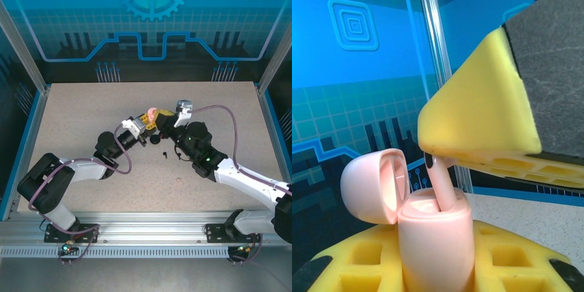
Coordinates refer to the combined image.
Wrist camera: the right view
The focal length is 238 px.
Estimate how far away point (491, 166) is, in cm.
7.3
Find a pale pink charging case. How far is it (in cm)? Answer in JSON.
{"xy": [435, 244], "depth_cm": 5.9}
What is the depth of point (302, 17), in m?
0.48
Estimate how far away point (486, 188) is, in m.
0.82
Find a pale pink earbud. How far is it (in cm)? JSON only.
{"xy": [442, 183], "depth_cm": 7.1}
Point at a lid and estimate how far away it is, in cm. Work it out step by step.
Pixel: (373, 185)
Edge pixels: (370, 152), (379, 223)
Size in pixels = sqrt((379 - 370)^2 + (223 - 152)^2) = 72 px
Real size: about 2.1 cm
Depth = focal length * real size / size in pixels = 238 * 2.1 / 72 = 6.9 cm
